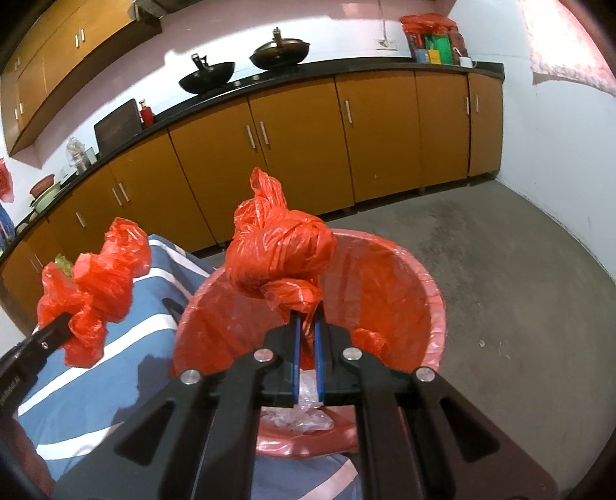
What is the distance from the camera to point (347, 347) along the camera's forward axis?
83 millimetres

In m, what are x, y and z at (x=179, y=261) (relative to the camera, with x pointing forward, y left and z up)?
(0.471, 0.282, -0.023)

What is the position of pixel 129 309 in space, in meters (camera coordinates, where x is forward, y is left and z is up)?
(0.136, 0.131, -0.043)

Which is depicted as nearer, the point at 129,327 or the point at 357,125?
the point at 129,327

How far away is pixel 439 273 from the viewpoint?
81.9 cm

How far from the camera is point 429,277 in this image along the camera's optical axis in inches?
8.56

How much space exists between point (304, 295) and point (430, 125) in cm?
126.8

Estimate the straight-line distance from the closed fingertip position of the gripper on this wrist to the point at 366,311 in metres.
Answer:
0.241

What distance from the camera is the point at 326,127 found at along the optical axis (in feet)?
3.086

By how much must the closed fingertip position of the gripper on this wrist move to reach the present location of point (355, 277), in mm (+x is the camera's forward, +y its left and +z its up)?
(203, -69, 0)

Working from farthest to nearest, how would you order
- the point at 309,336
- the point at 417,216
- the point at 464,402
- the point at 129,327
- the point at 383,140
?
the point at 417,216
the point at 383,140
the point at 129,327
the point at 309,336
the point at 464,402

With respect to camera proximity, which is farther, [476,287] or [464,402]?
[476,287]

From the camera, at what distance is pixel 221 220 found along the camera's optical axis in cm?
113.5

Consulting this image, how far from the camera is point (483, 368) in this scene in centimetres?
49.3

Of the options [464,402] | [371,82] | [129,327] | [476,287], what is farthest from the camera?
[371,82]

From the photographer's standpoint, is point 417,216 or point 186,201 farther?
point 417,216

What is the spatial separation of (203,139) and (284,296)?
3.366ft

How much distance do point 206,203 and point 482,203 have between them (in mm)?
1510

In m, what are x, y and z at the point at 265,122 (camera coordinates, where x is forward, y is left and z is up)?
(0.888, 0.177, 0.549)

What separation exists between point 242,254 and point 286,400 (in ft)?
0.222

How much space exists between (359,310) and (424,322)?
16.9cm

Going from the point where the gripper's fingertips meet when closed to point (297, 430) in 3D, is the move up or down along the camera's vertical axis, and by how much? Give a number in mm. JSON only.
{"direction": "down", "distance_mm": 192}

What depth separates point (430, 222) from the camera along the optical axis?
41.71 inches

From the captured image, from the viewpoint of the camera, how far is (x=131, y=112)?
1.058 meters

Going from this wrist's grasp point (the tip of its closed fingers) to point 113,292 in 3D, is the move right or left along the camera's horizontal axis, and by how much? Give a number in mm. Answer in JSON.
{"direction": "left", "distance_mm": 133}

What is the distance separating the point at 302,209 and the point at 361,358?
1133mm

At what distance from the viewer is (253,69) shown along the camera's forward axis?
3.699 feet
